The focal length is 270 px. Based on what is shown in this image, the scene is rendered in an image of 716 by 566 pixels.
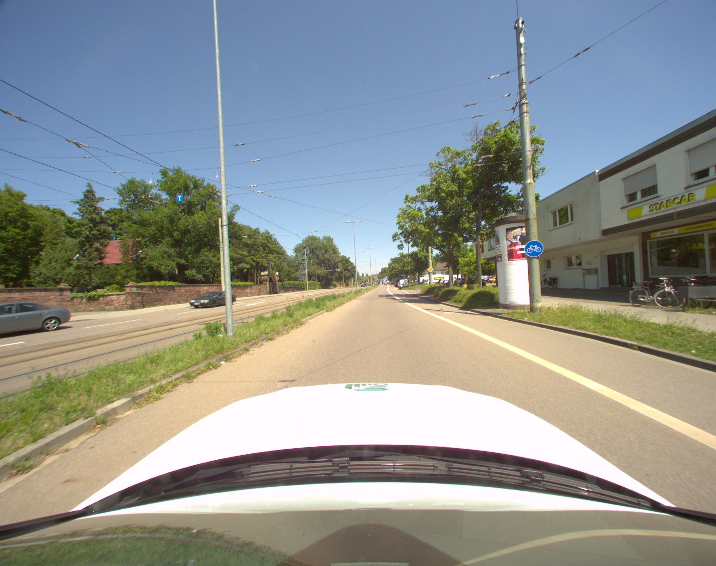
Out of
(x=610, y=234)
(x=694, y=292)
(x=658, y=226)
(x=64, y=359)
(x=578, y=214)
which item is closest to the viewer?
(x=64, y=359)

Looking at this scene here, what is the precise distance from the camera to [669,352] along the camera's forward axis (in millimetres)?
4958

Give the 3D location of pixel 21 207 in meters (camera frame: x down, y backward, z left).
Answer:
(-9.67, -35.55, 45.37)

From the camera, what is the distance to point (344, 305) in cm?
1827

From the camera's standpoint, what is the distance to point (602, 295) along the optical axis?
1384cm

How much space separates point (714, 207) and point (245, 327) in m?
17.3

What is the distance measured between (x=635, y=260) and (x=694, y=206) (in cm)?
539

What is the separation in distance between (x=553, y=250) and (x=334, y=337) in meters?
22.8

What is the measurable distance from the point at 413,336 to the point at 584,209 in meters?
15.8

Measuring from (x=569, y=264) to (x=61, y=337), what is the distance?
3040cm

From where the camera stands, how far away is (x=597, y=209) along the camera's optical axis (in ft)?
49.5

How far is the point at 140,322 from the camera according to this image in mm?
15037

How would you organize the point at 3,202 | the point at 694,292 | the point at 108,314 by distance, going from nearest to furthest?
the point at 694,292
the point at 108,314
the point at 3,202

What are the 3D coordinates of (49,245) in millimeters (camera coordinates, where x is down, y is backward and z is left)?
(-4817, -36627, 42859)

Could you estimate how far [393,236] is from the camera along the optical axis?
26.8 m

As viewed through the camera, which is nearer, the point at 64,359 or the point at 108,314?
the point at 64,359

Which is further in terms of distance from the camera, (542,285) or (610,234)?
(542,285)

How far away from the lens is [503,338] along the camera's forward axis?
679cm

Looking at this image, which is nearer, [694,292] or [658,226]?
[694,292]

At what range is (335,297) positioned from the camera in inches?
891

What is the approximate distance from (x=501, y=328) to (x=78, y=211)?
35518 mm

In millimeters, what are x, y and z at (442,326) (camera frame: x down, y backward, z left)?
(1481, -8887, -2655)

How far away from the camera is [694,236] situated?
14294 millimetres
